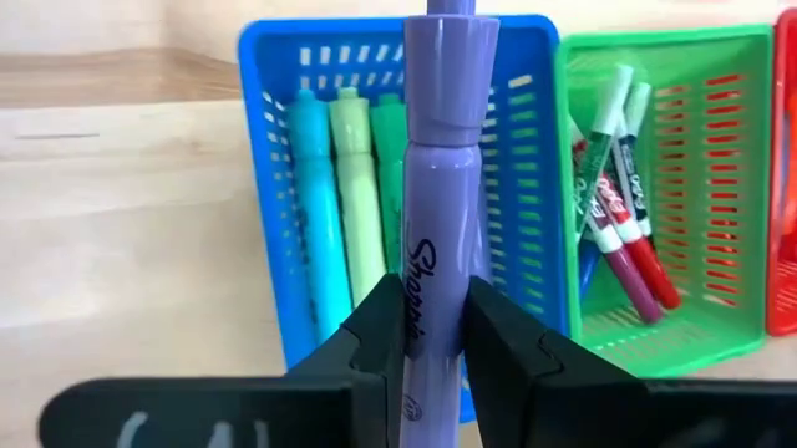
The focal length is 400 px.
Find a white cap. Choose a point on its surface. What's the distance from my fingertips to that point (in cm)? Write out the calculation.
Where the fingertips would meet: at (438, 298), depth: about 11.0 cm
White cap: at (610, 107), depth: about 18.4 cm
Forward = object depth - fingertip depth = 18.4 - 11.0 = 7.4 cm
Right of the fingertips: about 8.6 cm
Down from the fingertips: about -7.4 cm
Total distance = sqrt(forward^2 + right^2 + down^2) = sqrt(7.4^2 + 8.6^2 + (-7.4)^2) = 13.5 cm
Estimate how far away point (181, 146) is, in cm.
17.3
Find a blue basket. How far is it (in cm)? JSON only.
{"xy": [319, 55], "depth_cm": 14.0}
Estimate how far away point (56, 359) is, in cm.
17.2
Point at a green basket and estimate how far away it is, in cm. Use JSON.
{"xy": [704, 66], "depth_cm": 19.6}
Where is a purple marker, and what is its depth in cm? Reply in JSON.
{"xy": [446, 61], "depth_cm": 6.7}
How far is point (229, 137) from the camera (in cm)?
17.8
